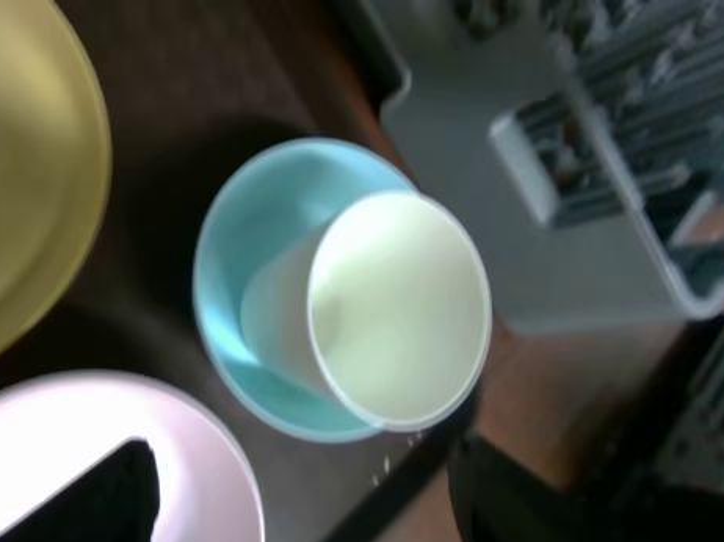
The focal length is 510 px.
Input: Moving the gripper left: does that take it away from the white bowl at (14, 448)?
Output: no
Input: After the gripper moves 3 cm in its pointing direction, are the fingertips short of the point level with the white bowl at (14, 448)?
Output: yes
